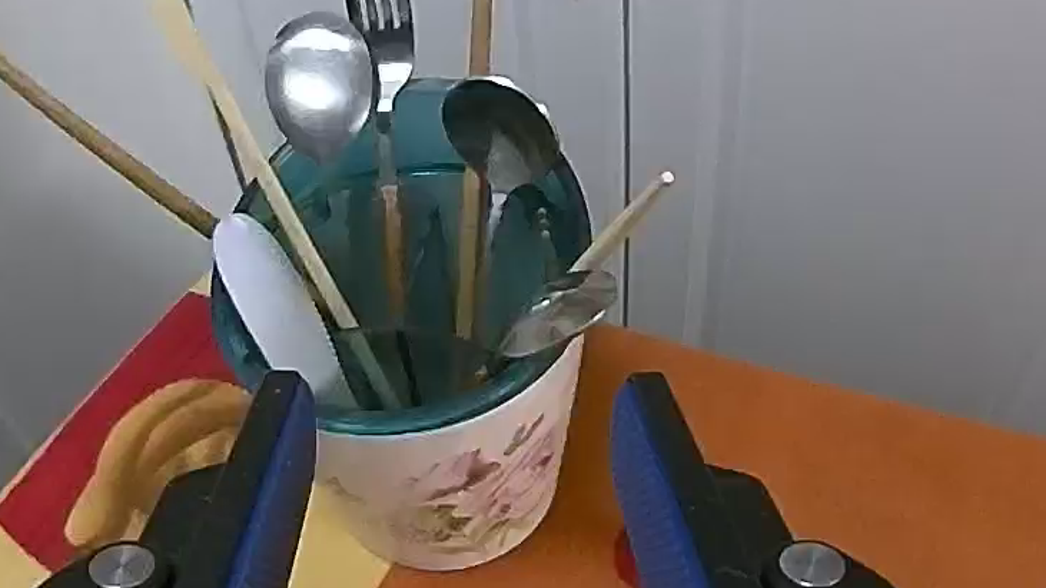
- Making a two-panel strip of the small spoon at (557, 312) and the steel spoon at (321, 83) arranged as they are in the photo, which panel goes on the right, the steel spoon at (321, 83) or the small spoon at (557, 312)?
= the small spoon
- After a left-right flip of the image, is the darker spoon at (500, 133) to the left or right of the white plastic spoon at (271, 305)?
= left
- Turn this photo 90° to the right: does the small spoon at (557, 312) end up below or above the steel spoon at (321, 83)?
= below
